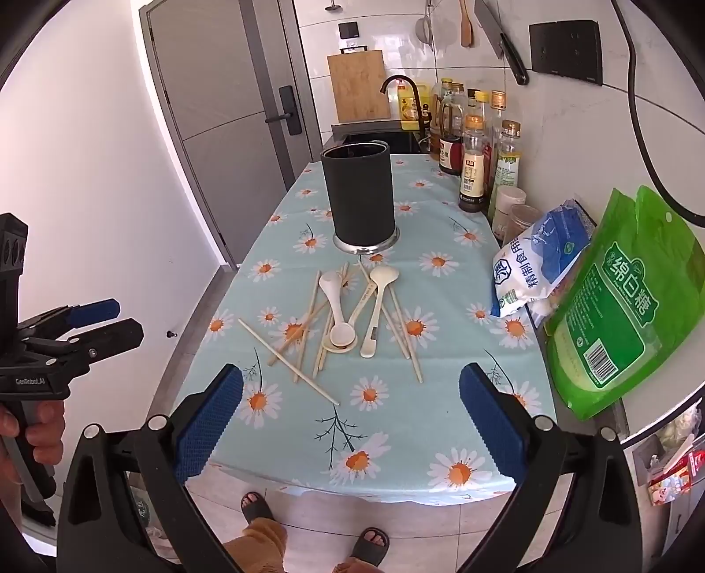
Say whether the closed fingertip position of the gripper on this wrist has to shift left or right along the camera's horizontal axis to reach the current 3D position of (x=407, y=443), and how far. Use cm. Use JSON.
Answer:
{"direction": "right", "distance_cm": 5.6}

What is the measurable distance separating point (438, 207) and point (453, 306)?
0.884ft

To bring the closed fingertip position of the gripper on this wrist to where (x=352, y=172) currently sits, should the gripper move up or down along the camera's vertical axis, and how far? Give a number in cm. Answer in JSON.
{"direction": "up", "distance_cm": 20.5}

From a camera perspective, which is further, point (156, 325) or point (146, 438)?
point (156, 325)

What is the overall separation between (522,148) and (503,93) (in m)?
0.112

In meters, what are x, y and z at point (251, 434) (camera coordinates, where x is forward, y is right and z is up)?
(0.255, -0.108, -0.156)

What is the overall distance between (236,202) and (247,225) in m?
0.182

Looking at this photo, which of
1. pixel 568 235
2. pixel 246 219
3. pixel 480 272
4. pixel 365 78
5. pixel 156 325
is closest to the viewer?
pixel 568 235

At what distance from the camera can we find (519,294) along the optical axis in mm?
301

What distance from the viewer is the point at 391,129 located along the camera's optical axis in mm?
1094

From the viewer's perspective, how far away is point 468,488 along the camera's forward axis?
7.34 inches

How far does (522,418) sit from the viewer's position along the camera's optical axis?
65mm

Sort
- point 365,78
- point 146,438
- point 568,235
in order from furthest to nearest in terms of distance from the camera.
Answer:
point 365,78
point 568,235
point 146,438

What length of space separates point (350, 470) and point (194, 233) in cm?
183.7

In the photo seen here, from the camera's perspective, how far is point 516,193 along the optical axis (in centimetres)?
35.9

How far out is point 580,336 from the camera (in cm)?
20.2

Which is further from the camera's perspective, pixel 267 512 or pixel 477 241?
pixel 267 512

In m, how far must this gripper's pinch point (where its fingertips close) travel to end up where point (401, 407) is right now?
0.162

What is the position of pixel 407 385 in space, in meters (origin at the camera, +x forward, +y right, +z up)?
(0.276, 0.062, -0.100)

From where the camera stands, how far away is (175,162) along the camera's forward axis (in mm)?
1310

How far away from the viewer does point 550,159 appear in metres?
0.292

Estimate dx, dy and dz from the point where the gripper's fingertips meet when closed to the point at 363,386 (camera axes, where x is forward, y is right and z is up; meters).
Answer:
(0.154, 0.014, -0.066)

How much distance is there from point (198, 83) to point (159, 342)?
1.508 metres

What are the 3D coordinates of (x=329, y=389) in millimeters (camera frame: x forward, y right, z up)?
(286, -22, -107)

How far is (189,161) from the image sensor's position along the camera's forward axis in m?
1.326

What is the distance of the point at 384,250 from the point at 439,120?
43.1 cm
